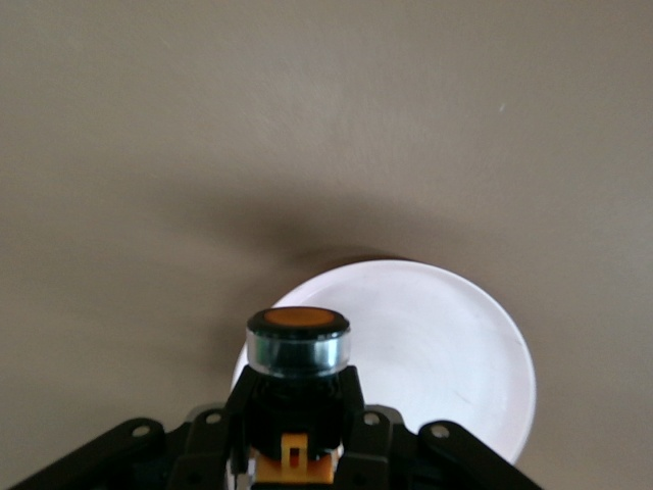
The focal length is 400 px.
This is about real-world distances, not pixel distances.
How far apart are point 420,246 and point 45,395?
262 mm

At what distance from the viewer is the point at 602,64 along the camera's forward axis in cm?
21.9

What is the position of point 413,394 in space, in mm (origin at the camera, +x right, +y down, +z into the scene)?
(54, 95, 253)

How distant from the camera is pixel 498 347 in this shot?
0.785 feet

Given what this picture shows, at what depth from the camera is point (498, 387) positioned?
24.7 centimetres

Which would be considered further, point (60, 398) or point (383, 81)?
point (60, 398)

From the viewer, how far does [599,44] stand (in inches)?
8.54

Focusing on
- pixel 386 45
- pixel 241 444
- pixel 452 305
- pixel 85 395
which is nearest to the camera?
pixel 241 444

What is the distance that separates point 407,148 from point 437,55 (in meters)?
0.052

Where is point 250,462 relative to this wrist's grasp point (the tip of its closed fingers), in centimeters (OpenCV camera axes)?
(-1.7, 1.6, -2.7)

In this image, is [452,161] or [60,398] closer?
[452,161]

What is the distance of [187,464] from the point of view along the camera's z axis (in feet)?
0.300

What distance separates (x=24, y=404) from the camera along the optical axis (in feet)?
0.849

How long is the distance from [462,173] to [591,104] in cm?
8.1

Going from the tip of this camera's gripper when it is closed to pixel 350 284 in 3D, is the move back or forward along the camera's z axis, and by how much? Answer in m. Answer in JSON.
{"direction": "forward", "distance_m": 0.069}

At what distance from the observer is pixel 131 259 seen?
240mm

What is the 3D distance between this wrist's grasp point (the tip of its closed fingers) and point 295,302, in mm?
74

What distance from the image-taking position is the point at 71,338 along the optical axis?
0.250m

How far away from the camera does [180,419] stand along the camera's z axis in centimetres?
26.1

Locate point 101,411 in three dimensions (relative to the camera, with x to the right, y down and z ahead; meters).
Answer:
(-0.151, 0.110, 0.260)

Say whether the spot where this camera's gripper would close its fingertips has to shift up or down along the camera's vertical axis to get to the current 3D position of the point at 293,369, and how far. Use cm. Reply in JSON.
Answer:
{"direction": "up", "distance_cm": 1.8}

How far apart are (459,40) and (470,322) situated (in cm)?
16.2

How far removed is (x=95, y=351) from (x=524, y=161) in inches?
11.43

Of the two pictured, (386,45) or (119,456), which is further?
(386,45)

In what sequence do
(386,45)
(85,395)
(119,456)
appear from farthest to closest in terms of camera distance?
1. (85,395)
2. (386,45)
3. (119,456)

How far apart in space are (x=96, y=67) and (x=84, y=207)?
3.13 inches

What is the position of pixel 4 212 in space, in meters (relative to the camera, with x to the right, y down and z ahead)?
(-0.194, -0.020, 0.233)
